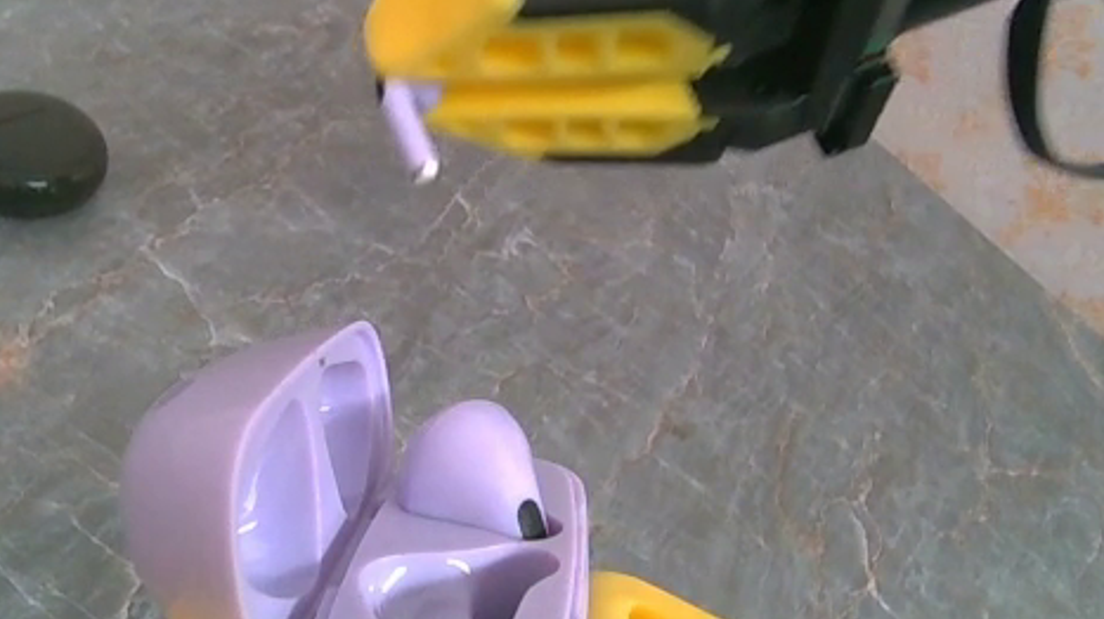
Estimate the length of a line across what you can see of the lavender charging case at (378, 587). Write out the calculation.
Real size ~ 3.4 cm
Edge pixels: (147, 587), (587, 587)
Apparent size = 587 - 147 = 440 px
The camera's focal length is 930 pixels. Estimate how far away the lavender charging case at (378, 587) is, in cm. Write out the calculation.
Depth = focal length * real size / apparent size = 930 * 3.4 / 440 = 7.2 cm
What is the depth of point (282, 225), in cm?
34.7
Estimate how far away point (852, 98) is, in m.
0.20
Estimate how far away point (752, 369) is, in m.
0.40
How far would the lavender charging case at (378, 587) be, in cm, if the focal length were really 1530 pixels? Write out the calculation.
Depth = focal length * real size / apparent size = 1530 * 3.4 / 440 = 11.8 cm
